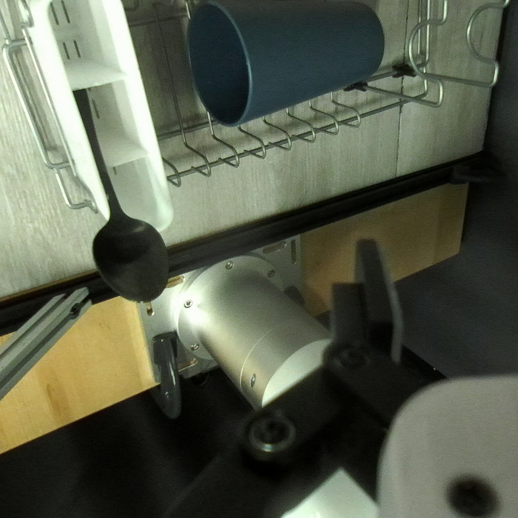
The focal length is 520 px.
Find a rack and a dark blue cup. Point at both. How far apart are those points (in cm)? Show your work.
Rack: at (204, 146), depth ≈ 46.6 cm
Dark blue cup: at (280, 51), depth ≈ 37.2 cm
Gap in the image plane ≈ 9.0 cm
Depth gap = 46.6 - 37.2 = 9.4 cm
Total distance = √(gap in the image plane² + depth gap²) = √(9.0² + 9.4²) = 13.0 cm
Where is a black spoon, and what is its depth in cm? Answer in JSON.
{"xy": [130, 249], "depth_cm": 30.3}
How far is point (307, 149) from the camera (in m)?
0.54
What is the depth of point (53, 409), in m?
0.49
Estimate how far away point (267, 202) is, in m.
0.54
